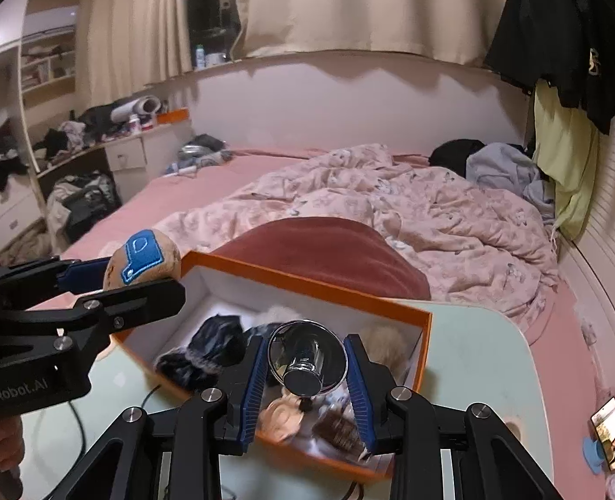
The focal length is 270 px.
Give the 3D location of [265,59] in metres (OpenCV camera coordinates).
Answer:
(-0.211, -0.993, 1.133)

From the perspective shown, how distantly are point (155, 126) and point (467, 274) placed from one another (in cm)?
169.2

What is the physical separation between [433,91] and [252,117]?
3.067ft

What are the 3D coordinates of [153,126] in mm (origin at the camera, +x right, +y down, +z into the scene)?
(-930, -772, 1333)

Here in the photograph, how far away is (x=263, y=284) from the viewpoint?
0.841 feet

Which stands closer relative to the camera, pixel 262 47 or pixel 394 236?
pixel 394 236

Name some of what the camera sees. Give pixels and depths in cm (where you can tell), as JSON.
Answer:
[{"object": "pale green table", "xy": [480, 361], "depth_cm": 21.7}, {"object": "orange box", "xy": [340, 293], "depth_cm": 22.2}, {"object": "black cable", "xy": [83, 435]}, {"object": "phone", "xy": [614, 431]}, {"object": "rumpled quilt", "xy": [392, 203], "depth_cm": 77.1}]

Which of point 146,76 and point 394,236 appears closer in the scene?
point 394,236

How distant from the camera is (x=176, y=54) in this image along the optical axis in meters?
1.191

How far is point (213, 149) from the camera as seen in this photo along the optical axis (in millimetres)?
1449

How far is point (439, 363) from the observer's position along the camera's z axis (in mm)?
224

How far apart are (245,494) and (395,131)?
51.28 inches

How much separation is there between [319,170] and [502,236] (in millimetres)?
655

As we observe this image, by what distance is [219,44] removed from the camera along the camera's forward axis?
3.886ft

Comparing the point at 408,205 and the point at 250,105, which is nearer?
the point at 408,205

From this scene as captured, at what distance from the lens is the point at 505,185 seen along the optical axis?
0.803m

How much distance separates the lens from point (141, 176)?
132.8 centimetres

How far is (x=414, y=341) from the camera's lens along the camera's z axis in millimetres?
203
